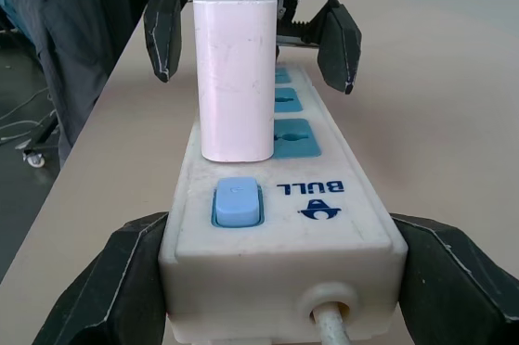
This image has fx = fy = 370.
the depth at the blue switch at (235, 201) in cm? Leave out the unit. Answer: 8.9
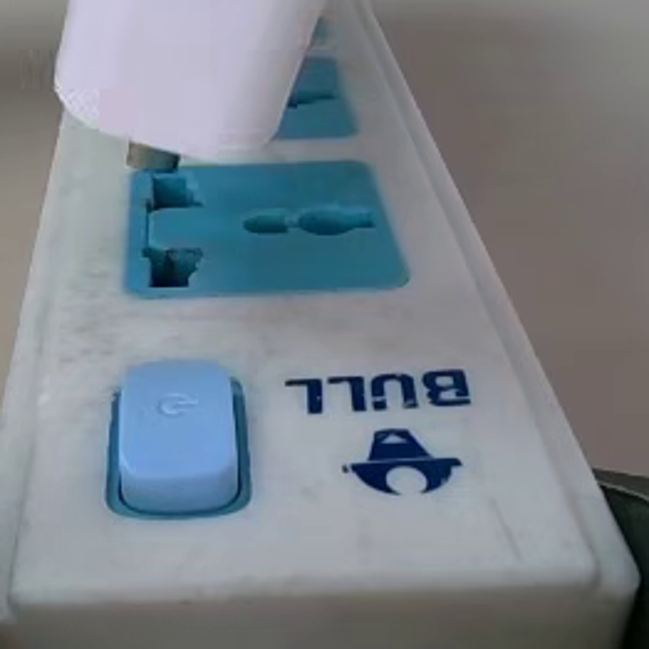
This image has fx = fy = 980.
the depth at the blue socket at (268, 229) in cm? Leave out the unit. Answer: 12.3
